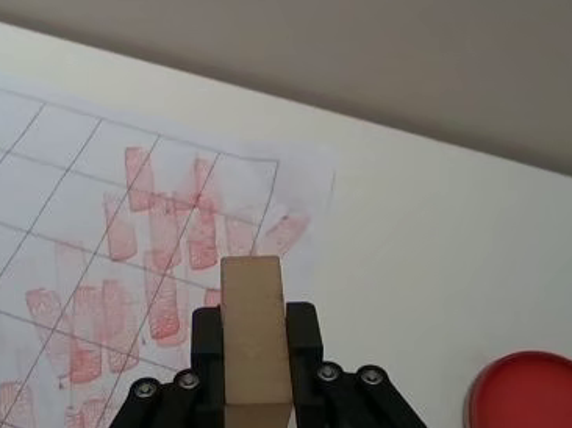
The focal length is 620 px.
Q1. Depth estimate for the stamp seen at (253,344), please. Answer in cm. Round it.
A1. 16cm.

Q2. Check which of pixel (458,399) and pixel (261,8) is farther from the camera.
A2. Pixel (261,8).

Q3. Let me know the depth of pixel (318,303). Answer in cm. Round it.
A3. 28cm.

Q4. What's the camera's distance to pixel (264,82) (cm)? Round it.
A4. 35cm.

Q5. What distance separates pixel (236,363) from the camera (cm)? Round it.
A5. 16cm.

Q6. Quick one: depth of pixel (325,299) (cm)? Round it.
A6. 28cm.

